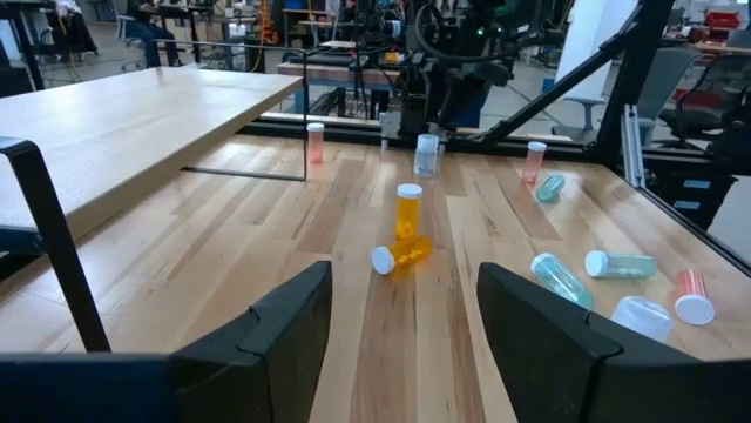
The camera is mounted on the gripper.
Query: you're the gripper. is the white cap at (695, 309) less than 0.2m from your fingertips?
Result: No
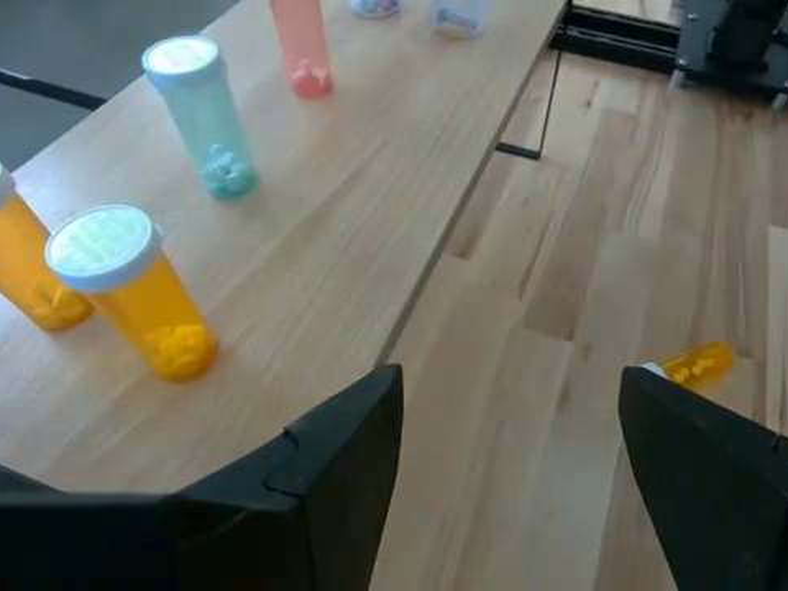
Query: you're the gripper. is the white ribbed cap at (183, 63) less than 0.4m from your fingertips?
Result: Yes
